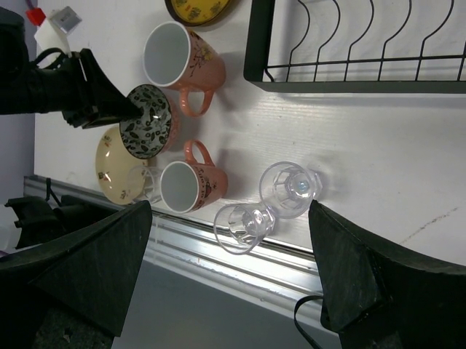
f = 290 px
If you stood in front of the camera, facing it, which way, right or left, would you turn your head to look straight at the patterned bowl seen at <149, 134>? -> right
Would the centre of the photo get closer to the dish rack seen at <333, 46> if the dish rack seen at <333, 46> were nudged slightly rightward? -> no
